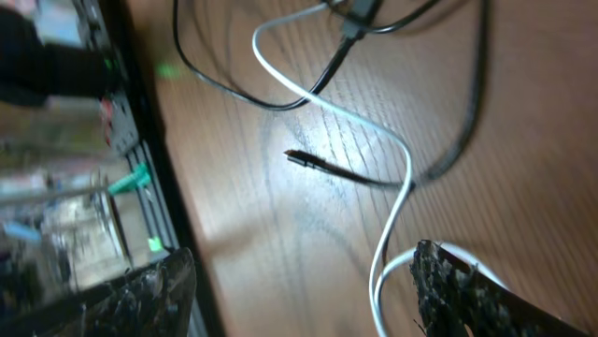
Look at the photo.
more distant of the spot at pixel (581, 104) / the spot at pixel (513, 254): The spot at pixel (513, 254).
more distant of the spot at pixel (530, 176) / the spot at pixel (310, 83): The spot at pixel (310, 83).
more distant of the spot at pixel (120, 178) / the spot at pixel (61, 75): The spot at pixel (120, 178).
